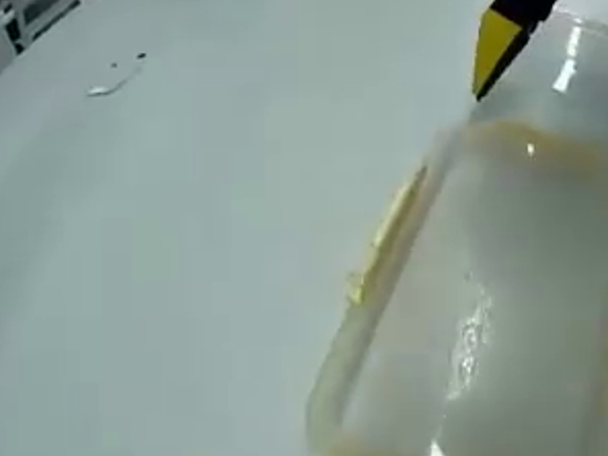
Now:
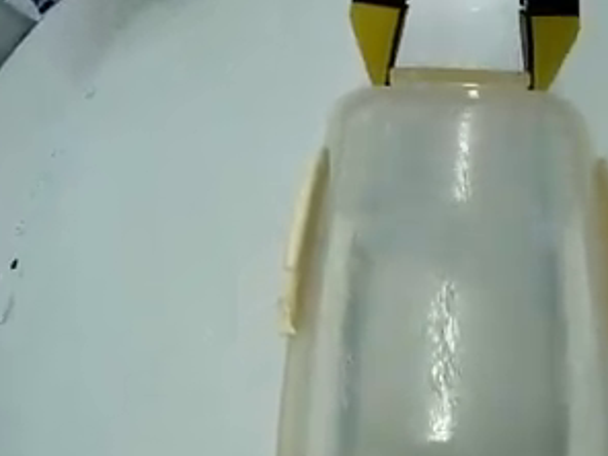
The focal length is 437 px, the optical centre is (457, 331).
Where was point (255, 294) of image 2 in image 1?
[394, 77]
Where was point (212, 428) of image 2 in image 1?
[318, 148]
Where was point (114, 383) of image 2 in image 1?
[219, 119]
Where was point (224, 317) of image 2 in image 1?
[360, 85]
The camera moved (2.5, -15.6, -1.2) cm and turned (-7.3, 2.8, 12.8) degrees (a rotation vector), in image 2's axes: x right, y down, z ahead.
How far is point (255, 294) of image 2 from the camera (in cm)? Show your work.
Same point in image 1: (394, 77)
Lens distortion: too large to triangulate
Depth ≈ 22.9 cm
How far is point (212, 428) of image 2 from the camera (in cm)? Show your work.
Same point in image 1: (318, 148)
Lens distortion: too large to triangulate
Depth ≈ 20.6 cm
